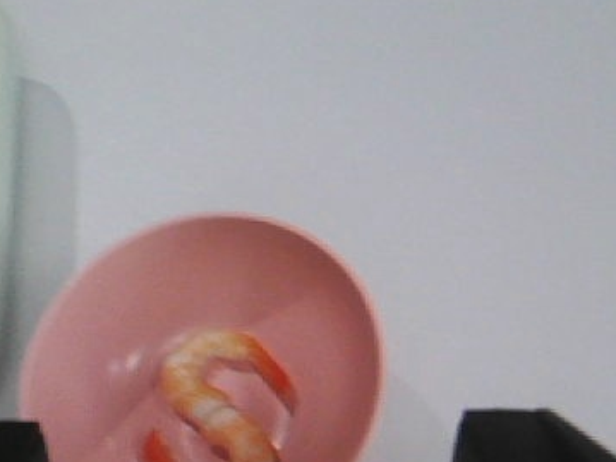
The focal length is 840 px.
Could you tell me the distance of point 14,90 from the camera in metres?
0.410

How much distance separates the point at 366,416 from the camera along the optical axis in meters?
0.289

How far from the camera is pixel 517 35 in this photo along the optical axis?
44.2cm

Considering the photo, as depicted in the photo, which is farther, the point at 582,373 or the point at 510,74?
the point at 510,74

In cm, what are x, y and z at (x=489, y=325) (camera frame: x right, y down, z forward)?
(7.5, 3.9, 36.1)

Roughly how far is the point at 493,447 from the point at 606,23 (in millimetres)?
386

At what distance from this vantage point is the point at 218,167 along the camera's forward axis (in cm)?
41.5

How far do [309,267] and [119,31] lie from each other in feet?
0.720

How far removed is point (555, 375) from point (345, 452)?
104 millimetres

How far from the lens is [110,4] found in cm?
48.2

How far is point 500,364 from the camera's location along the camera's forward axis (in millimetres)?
352

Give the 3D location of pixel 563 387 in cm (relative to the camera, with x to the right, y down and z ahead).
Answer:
(10.0, 6.2, 34.5)

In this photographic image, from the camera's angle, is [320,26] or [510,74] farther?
[320,26]

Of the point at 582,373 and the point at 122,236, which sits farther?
the point at 122,236

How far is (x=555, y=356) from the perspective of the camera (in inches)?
13.87

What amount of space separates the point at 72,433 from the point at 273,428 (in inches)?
3.05

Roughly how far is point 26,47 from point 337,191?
204mm

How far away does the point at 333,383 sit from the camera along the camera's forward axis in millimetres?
318

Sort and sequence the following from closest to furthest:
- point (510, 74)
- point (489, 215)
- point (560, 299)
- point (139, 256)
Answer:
point (139, 256) < point (560, 299) < point (489, 215) < point (510, 74)

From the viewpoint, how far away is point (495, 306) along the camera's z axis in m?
0.365

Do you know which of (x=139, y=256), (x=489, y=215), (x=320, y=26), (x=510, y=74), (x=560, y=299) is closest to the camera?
(x=139, y=256)

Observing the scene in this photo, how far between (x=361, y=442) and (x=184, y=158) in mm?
190

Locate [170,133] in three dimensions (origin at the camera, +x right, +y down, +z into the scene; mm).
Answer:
(-70, -50, 428)
